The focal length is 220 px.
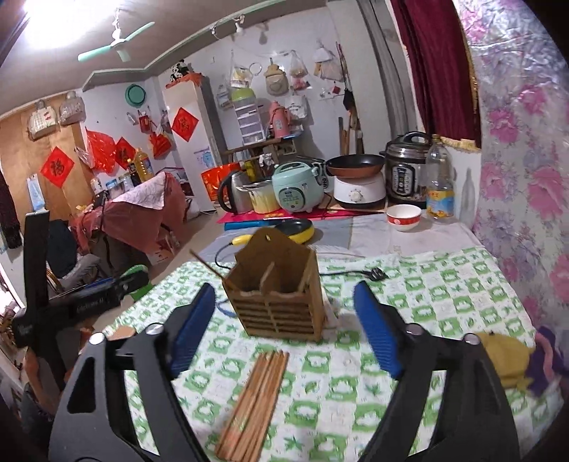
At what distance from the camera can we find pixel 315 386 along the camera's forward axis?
257 millimetres

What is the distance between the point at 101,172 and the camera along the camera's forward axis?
177.6 centimetres

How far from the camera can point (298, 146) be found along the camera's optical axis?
87.24 inches

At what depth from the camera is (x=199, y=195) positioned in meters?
2.719

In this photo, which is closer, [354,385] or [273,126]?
[354,385]

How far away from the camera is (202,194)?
2.687m

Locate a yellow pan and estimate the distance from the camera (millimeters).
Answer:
(298, 227), 742 millimeters

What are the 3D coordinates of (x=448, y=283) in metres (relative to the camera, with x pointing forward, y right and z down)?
(0.358, 0.349, 0.118)

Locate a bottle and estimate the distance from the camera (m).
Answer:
[440, 185], 0.568 m

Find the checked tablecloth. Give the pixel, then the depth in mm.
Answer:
[445,295], 333 mm

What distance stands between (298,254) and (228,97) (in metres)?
2.558

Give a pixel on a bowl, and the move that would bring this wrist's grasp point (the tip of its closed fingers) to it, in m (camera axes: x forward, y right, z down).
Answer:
[404,212], offset (0.505, 0.386, -0.084)

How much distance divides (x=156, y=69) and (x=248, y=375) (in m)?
3.399

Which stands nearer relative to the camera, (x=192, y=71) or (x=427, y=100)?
(x=427, y=100)

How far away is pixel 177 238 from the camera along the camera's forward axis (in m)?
2.119

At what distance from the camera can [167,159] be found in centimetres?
275.5

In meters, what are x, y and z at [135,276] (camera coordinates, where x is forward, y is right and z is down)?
(0.177, -0.149, 0.049)

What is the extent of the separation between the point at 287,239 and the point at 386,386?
272 millimetres

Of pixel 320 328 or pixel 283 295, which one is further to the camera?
pixel 320 328

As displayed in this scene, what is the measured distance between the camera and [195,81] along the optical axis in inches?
76.07

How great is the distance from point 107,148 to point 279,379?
2.728 m
